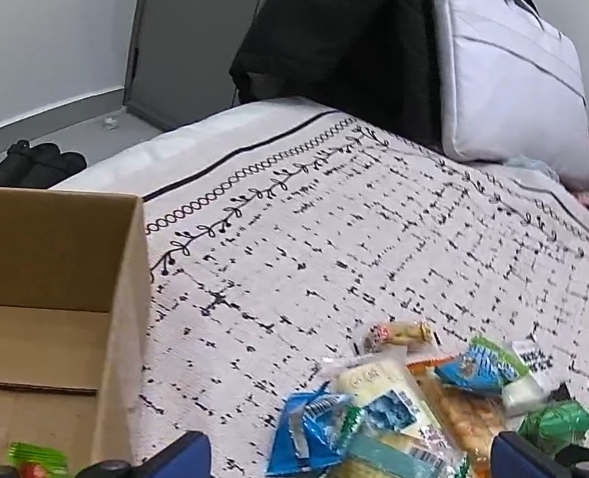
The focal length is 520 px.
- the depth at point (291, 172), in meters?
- 0.526 meters
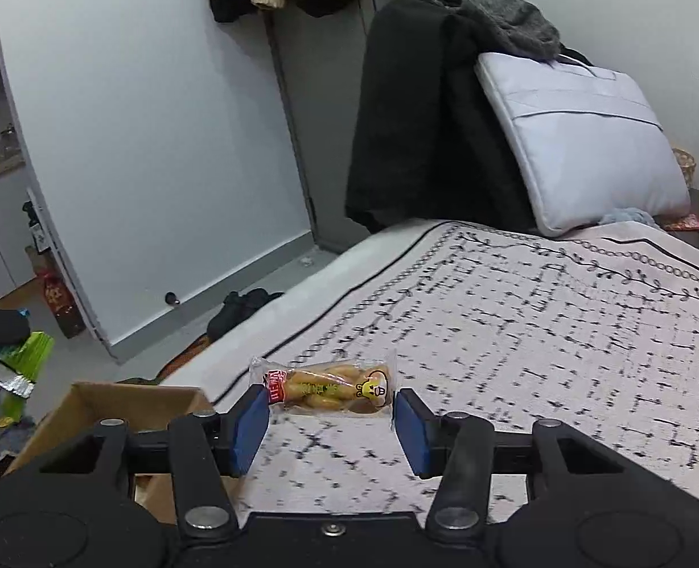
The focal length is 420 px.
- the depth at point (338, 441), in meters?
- 0.326 meters
